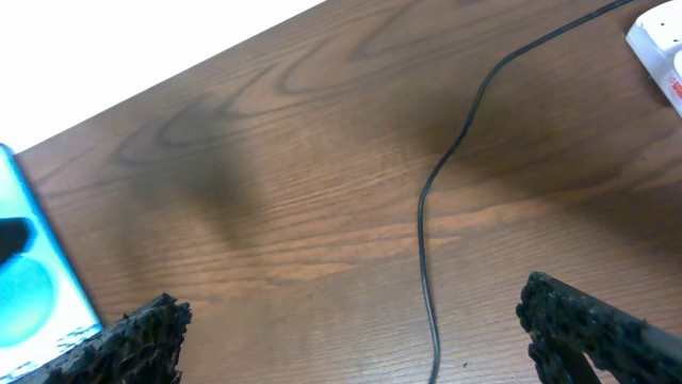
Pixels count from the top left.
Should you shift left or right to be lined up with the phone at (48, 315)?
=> Left
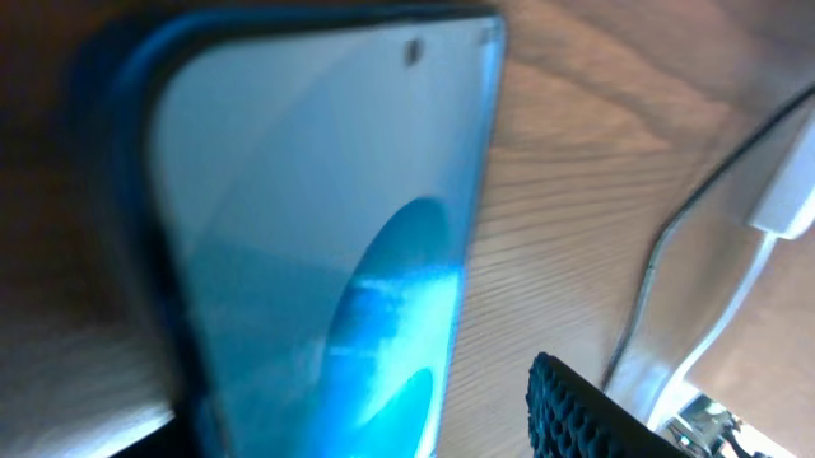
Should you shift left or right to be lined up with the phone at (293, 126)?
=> Left
